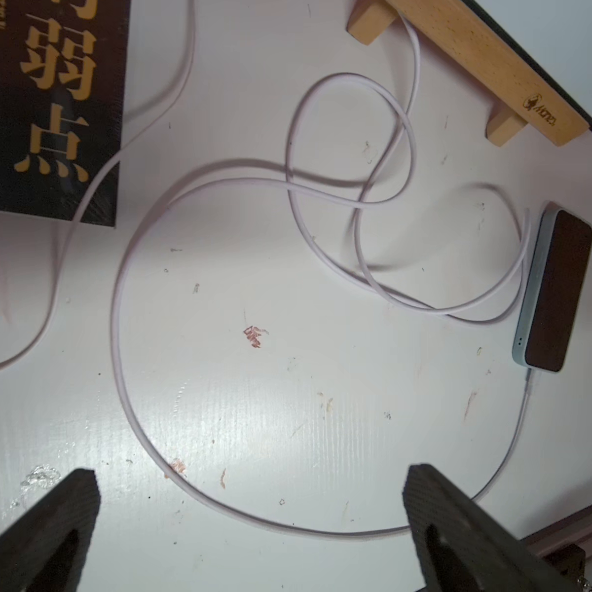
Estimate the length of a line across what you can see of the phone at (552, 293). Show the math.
Physical size ≈ 14.8 cm
Edges: (536, 368), (570, 213)
Size in pixels = √((570 - 536)² + (368 - 213)²) = 159 px
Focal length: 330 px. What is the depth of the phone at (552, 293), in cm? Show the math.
Depth = focal length × physical size / size in pixels = 330 × 14.8 / 159 = 30.7 cm
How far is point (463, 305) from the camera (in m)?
0.290
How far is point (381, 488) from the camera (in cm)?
27.6
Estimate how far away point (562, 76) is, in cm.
23.0
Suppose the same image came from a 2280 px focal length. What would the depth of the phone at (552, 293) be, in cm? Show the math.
Depth = focal length × physical size / size in pixels = 2280 × 14.8 / 159 = 212.2 cm
